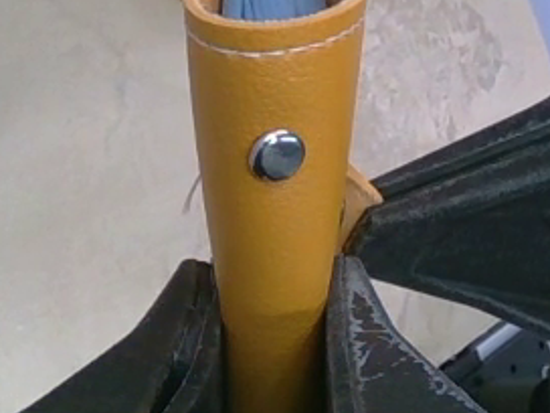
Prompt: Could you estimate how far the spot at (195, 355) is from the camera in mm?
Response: 99 millimetres

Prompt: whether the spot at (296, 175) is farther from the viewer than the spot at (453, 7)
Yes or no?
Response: No

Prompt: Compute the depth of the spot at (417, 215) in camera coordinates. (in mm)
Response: 151 millimetres

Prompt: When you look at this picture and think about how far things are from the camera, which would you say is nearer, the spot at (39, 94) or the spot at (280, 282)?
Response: The spot at (280, 282)

